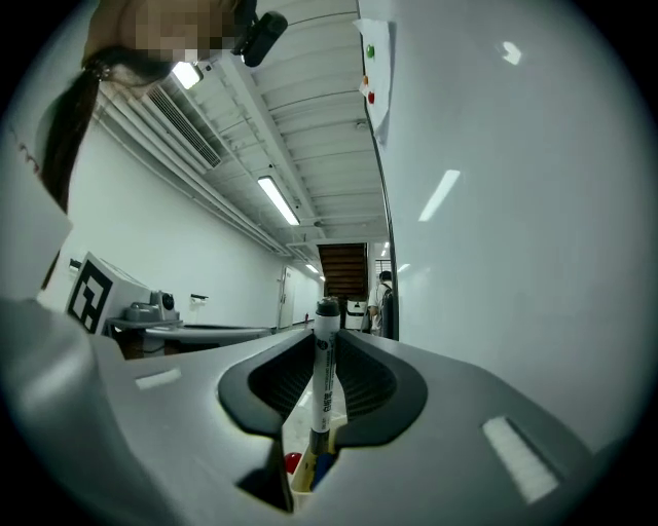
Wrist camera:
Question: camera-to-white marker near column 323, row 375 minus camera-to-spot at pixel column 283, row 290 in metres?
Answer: Approximately -3.63 metres.

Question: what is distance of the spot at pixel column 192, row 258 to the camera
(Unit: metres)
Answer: Approximately 1.81 metres.

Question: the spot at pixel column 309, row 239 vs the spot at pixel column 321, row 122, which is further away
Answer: The spot at pixel column 309, row 239.

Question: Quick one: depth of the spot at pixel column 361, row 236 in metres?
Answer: Approximately 3.26 metres.

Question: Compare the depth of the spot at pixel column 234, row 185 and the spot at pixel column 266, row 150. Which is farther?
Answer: The spot at pixel column 234, row 185.

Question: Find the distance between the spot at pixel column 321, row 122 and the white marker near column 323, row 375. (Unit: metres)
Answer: Approximately 1.82 metres.

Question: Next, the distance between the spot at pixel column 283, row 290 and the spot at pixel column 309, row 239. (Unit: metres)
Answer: Approximately 1.42 metres.

